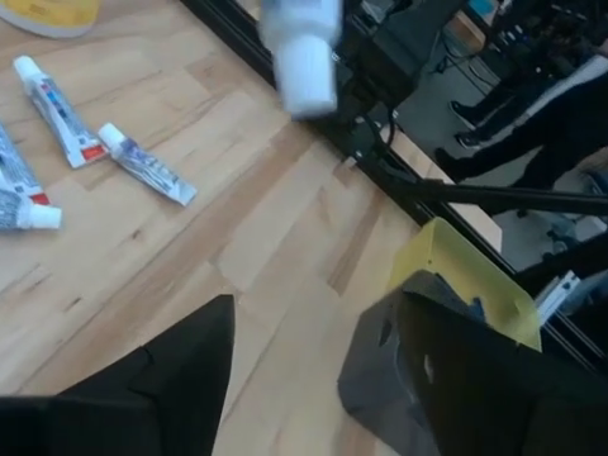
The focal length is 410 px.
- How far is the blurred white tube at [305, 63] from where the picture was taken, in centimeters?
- Roughly 11.8 cm
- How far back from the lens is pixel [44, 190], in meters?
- Roughly 0.311 m
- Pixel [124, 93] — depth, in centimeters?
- Roughly 41.1 cm
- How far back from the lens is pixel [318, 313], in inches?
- Roughly 16.2 in
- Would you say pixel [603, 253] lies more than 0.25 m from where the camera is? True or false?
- True
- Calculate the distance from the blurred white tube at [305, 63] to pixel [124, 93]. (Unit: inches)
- Roughly 14.1 in
